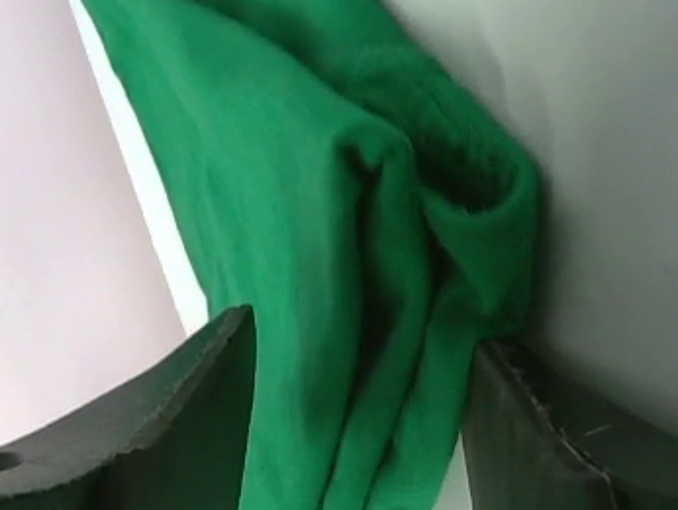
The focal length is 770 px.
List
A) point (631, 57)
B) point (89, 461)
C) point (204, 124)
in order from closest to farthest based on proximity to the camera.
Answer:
1. point (89, 461)
2. point (631, 57)
3. point (204, 124)

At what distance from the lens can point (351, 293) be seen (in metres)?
0.14

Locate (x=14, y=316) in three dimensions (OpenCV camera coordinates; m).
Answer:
(-0.327, 0.062, 0.779)

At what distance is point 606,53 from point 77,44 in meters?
0.76

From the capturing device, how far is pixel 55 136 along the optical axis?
2.545 ft

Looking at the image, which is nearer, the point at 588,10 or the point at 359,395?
the point at 588,10

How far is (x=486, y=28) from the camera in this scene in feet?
0.40

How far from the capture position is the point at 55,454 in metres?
0.08

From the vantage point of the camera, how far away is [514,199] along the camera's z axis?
11.6 centimetres

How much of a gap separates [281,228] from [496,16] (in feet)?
0.22

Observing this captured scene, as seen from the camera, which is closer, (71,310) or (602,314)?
(602,314)

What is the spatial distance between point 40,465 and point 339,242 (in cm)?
7.3

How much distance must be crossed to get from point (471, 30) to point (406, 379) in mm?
64

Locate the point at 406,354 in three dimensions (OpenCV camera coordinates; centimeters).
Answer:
(1.2, 1.8, 14.0)

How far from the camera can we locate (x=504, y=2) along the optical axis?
115 millimetres

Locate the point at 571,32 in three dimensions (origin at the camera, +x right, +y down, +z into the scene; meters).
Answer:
(0.032, -0.030, 0.104)

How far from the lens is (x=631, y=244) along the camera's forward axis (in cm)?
10.6

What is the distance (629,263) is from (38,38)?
767 mm

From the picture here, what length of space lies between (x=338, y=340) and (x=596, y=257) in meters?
0.05

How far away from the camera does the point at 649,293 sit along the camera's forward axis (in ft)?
0.34

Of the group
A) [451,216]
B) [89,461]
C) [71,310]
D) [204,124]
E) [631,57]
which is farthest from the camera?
[71,310]

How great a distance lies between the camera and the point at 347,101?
140 mm

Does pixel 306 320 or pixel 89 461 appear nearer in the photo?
pixel 89 461
